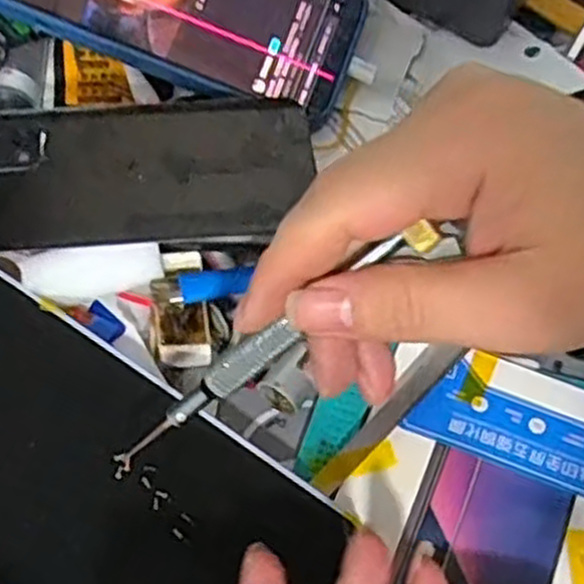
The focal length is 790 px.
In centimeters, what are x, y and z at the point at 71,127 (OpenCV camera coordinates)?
(-9.2, -6.6, 34.3)

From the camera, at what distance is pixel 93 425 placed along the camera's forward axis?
0.29 meters

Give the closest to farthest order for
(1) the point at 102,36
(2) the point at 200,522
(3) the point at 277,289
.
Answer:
(3) the point at 277,289
(2) the point at 200,522
(1) the point at 102,36

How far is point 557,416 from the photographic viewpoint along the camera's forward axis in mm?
312

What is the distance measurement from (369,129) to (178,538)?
211 mm

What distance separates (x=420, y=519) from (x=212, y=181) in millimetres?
158

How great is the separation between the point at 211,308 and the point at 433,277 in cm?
13.3

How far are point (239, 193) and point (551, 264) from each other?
0.510 ft

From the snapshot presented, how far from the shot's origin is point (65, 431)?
0.948 ft

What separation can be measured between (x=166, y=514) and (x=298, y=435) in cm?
6.4

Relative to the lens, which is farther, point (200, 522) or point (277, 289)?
point (200, 522)

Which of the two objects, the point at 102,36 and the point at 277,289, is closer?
the point at 277,289

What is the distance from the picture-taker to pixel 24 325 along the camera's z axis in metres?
0.30

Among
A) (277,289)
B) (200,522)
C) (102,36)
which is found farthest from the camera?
(102,36)

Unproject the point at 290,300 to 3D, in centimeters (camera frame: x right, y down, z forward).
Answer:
(0.0, 0.3, 22.3)

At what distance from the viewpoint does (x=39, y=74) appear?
1.237 feet

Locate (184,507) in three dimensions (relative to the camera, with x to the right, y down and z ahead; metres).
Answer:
(-0.039, 0.078, 0.276)

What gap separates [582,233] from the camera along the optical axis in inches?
8.12

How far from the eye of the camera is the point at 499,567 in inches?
10.90

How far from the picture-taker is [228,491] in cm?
27.8

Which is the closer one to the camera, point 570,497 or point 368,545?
point 368,545

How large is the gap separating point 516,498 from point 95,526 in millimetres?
157

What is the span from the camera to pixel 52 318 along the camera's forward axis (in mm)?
305
